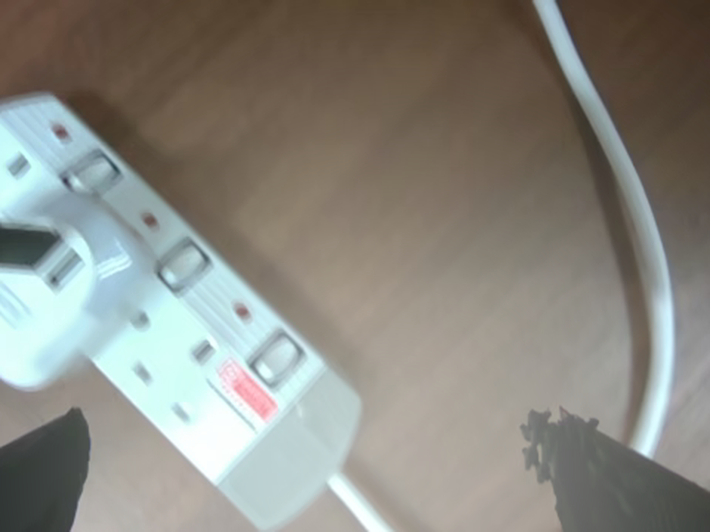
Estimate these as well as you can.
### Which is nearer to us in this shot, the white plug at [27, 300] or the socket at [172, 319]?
white plug

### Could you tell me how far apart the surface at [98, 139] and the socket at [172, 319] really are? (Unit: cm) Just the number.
8.4

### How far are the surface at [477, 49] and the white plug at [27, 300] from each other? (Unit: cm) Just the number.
21.6

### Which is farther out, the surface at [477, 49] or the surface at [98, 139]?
surface at [477, 49]

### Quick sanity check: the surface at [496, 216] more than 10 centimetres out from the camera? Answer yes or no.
yes

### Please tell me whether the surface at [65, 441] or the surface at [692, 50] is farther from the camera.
surface at [692, 50]

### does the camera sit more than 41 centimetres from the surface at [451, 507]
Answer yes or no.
no

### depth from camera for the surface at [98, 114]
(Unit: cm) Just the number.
21.6

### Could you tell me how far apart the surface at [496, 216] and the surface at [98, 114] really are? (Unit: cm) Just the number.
19.1

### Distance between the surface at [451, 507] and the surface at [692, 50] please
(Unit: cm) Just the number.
23.9

